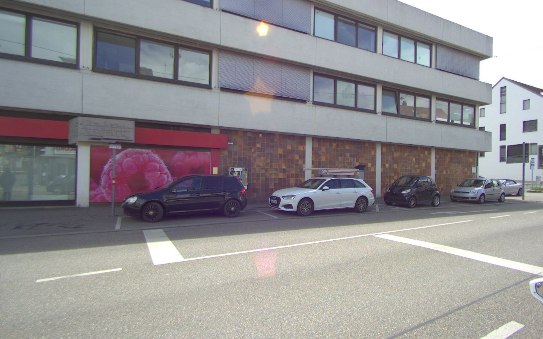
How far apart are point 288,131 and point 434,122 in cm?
1136

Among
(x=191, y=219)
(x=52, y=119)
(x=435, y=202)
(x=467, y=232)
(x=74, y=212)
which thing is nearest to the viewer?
(x=467, y=232)

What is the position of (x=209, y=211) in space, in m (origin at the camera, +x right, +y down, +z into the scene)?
(-2.40, 1.44, 10.41)

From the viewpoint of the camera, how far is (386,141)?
1813 centimetres

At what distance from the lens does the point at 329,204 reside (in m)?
11.0

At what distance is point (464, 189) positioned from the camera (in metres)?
16.5

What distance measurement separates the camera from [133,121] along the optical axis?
38.9ft

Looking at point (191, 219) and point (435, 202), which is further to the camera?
point (435, 202)

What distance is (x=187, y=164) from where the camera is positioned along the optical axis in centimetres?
1284

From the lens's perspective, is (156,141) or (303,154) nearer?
(156,141)

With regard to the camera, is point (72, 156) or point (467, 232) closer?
point (467, 232)

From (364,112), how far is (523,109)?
129 ft

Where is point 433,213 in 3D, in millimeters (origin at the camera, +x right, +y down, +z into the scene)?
(6264, 1574, 10929)

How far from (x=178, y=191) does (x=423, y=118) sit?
17.9 m

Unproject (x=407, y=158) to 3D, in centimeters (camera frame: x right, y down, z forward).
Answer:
(919, -88, 1906)

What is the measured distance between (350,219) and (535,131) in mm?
46350

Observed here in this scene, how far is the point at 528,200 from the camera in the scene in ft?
55.6

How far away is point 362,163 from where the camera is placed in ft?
56.8

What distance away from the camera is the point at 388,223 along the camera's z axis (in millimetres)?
8445

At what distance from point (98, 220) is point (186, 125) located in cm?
575

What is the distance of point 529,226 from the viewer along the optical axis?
26.1 feet

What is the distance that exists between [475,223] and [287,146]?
893 centimetres

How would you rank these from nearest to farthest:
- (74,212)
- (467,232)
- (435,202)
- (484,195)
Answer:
(467,232), (74,212), (435,202), (484,195)
